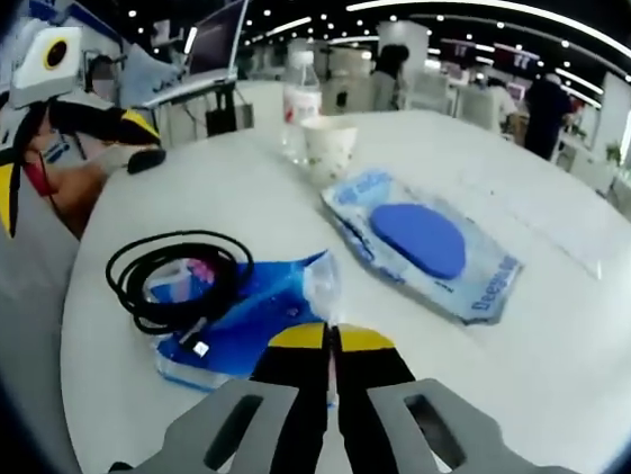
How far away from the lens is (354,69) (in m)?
3.74

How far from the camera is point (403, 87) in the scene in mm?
2403

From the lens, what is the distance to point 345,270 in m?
0.20

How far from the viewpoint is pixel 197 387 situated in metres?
0.12

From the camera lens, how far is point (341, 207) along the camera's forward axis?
24.6cm

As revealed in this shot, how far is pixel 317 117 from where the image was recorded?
294 mm

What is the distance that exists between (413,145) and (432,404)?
498 mm

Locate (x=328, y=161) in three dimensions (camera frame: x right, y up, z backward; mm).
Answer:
(16, 91, -277)

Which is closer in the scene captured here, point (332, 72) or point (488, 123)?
point (488, 123)

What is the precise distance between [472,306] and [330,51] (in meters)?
5.20

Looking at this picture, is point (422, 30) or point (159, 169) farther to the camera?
point (422, 30)

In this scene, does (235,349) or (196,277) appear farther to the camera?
(196,277)

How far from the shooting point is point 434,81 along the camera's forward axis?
202.6 centimetres

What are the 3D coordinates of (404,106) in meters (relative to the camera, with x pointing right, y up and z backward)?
(1.017, 1.506, -2.332)

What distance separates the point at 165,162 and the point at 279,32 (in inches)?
201.67

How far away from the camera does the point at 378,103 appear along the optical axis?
303.8 cm

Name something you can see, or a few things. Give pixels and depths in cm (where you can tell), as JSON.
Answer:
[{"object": "blue tissue pack", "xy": [248, 318], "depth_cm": 13.7}, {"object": "clear bottle", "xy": [300, 90]}, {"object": "black coiled cable", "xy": [176, 274]}, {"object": "flat wipes packet", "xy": [423, 246], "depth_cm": 20.0}, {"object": "round white table", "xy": [596, 325]}, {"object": "paper cup", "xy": [330, 149], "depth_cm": 26.6}]

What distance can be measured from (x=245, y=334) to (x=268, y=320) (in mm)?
17
